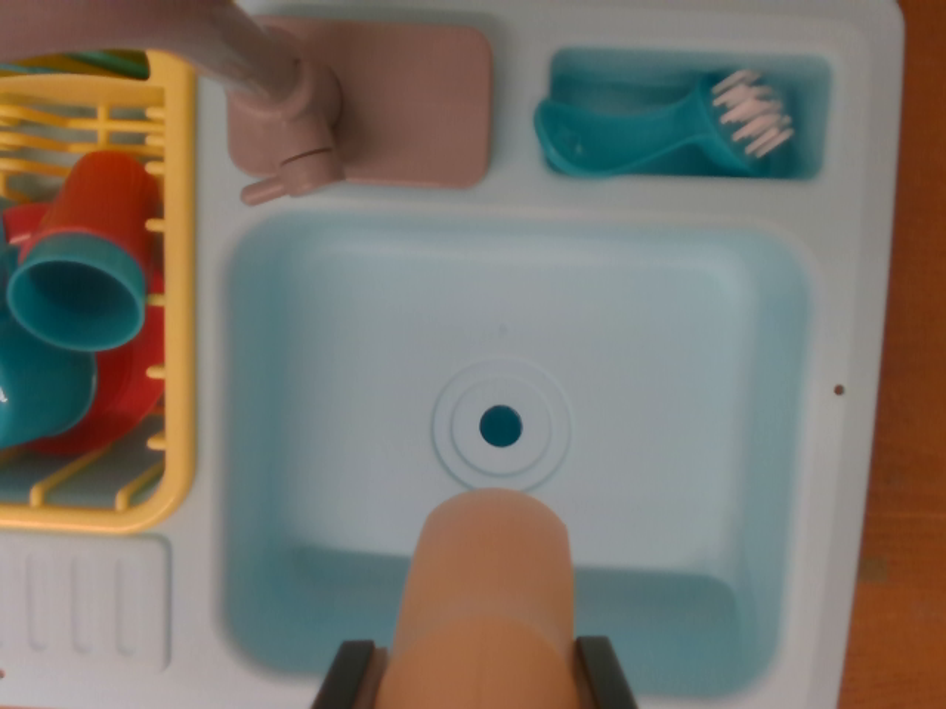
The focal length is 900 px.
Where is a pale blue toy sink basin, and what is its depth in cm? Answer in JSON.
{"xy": [658, 343], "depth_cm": 36.9}
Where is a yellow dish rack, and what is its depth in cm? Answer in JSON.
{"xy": [56, 117], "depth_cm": 33.4}
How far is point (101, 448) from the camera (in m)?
0.361
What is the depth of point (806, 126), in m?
0.314
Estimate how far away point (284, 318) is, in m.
0.364
